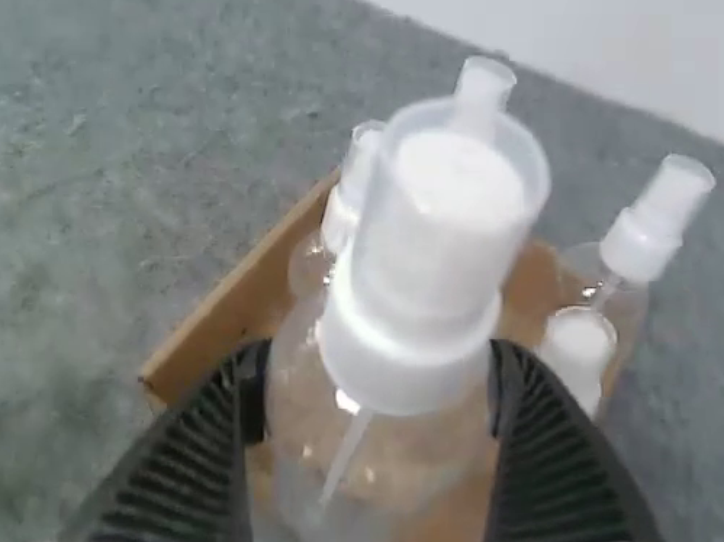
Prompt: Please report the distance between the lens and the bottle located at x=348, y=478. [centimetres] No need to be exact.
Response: approx. 13 centimetres

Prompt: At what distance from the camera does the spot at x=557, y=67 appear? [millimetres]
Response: approx. 504 millimetres

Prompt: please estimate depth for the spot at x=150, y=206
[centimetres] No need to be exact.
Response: approx. 37 centimetres

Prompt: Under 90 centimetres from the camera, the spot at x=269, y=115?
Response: yes

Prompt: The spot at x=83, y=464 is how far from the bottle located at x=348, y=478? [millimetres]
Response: approx. 203 millimetres

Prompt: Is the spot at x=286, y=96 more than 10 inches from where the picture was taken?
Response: yes

